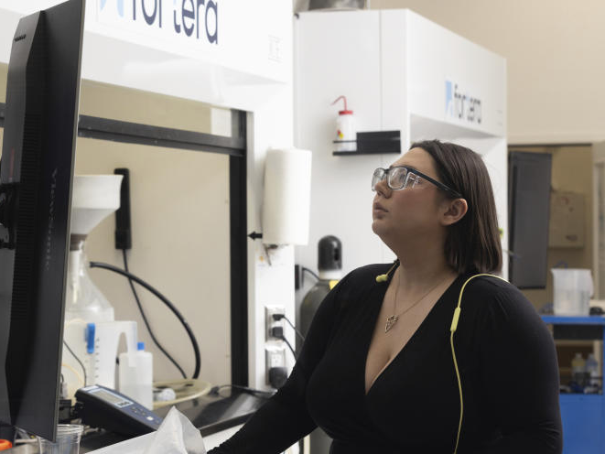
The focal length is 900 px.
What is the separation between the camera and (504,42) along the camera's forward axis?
21.9 ft

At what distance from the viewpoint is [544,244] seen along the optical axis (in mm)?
5699

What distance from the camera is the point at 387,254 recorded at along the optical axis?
12.8 feet

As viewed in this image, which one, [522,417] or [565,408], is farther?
[565,408]

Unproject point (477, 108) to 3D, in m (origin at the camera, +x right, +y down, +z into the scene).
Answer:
(0.97, -0.65, 4.95)

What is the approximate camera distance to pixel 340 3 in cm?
408

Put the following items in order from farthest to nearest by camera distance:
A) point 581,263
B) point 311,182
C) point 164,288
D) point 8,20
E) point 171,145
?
1. point 581,263
2. point 311,182
3. point 164,288
4. point 171,145
5. point 8,20

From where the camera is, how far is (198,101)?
9.70 ft

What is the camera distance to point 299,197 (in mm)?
3193

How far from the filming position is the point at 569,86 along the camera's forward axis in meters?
6.56

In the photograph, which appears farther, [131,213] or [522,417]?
[131,213]

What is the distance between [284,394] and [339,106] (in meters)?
2.44

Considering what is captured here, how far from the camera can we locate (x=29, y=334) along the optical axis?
1170 mm

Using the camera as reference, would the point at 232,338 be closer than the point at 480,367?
No

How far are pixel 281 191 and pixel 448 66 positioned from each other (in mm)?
1675

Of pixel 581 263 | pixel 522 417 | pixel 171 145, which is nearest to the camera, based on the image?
pixel 522 417

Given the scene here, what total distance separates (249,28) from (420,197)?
4.67 ft

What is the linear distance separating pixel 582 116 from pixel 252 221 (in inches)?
160

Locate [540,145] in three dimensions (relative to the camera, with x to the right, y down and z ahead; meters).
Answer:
(1.91, -0.65, 7.17)

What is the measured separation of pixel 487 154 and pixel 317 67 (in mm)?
1805

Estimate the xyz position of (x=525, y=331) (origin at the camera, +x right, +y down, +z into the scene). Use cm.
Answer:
(38, 18, 150)

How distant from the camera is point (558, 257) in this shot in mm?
7794

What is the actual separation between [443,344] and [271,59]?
1711 mm
